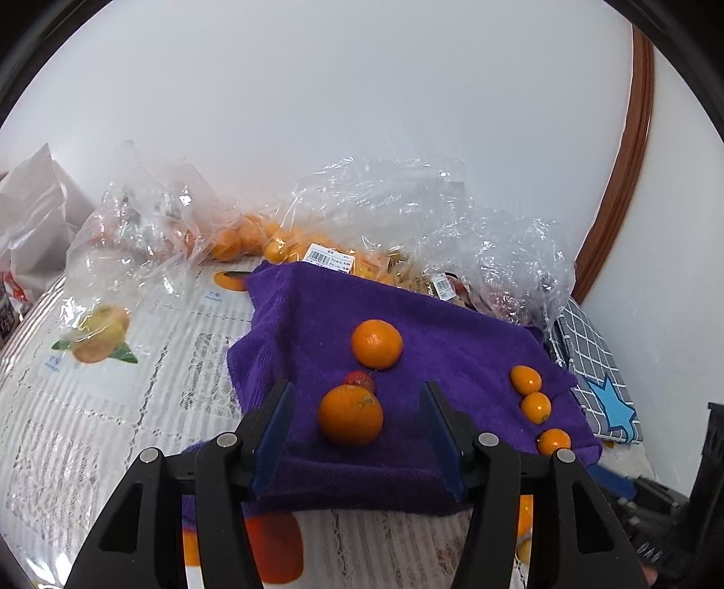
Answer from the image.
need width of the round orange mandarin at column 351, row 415 4.1 centimeters
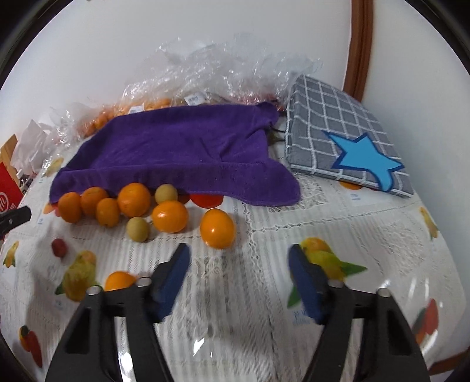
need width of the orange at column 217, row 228 3.2 centimeters
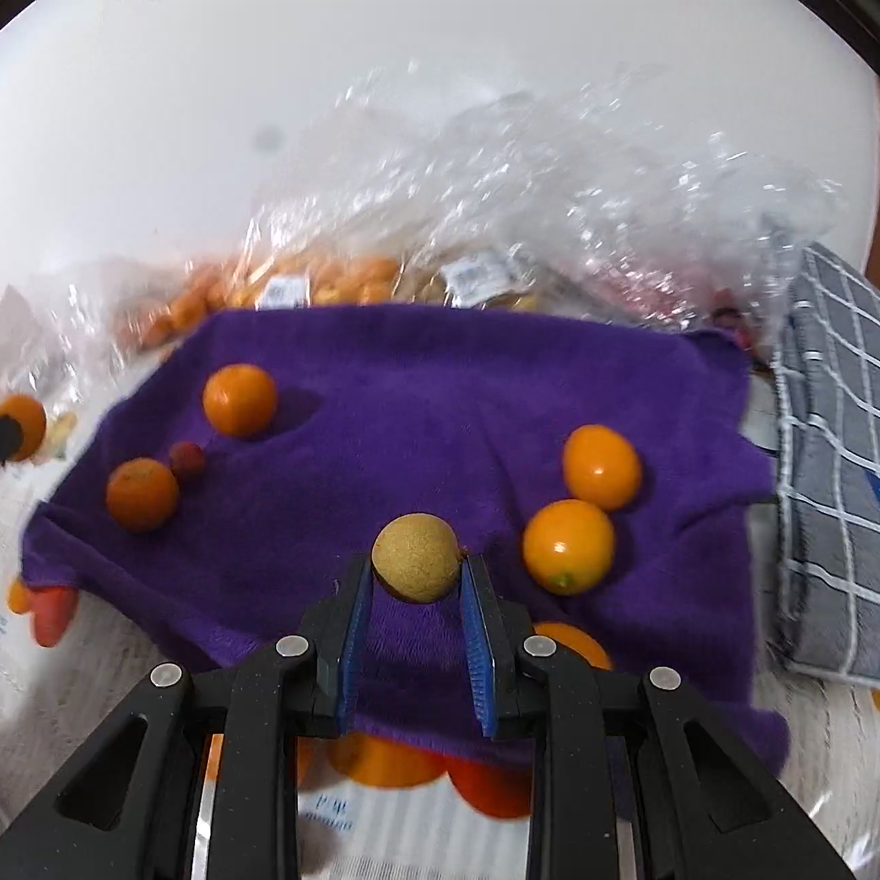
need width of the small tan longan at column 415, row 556 2.6 centimeters
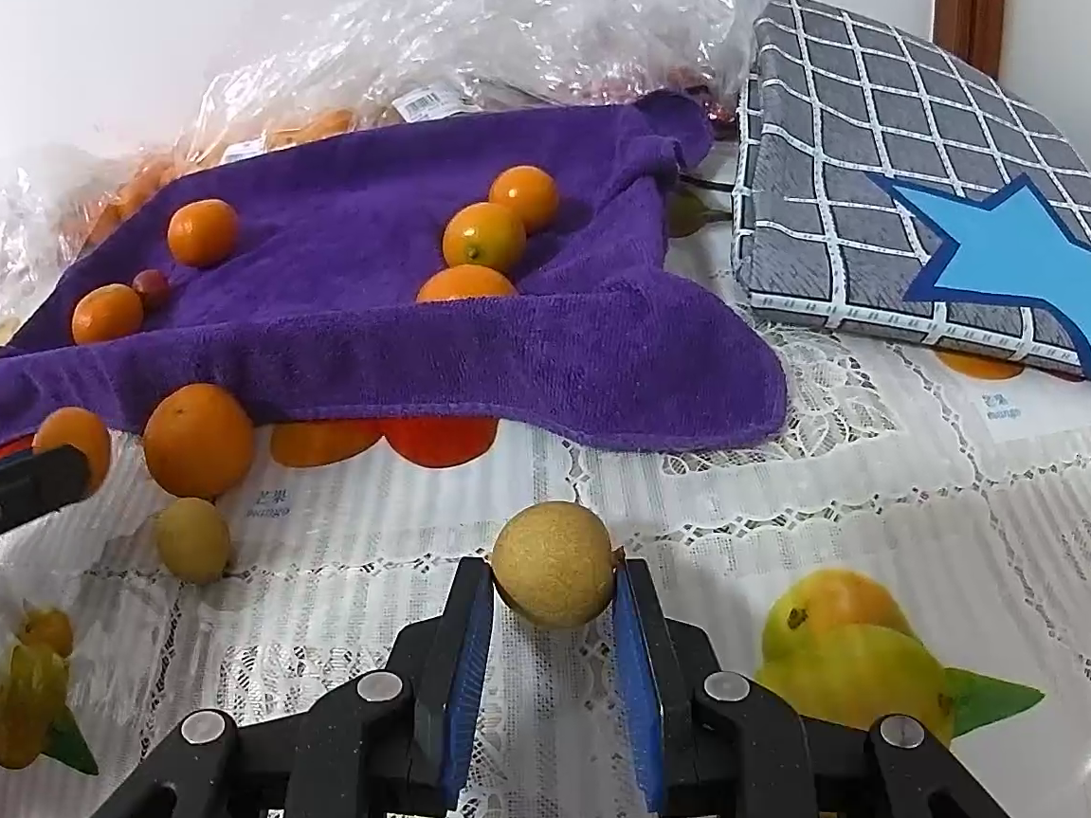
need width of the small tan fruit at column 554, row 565 2.6 centimeters
